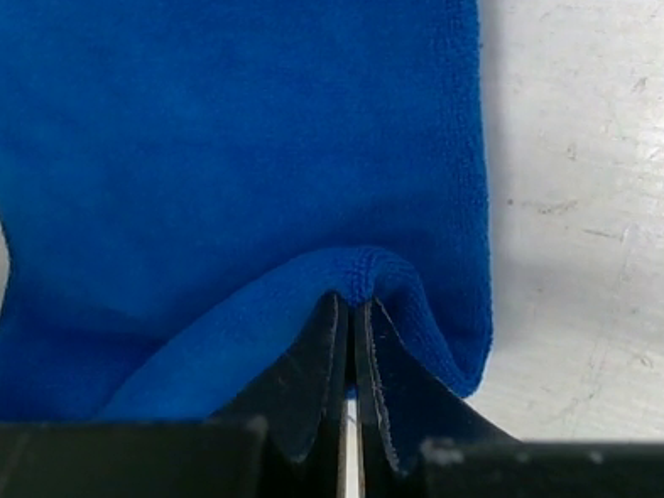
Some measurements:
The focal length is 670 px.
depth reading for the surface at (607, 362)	167 mm
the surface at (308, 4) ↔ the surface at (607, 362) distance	114 mm
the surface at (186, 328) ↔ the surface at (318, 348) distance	93 mm
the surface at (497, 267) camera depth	165 mm
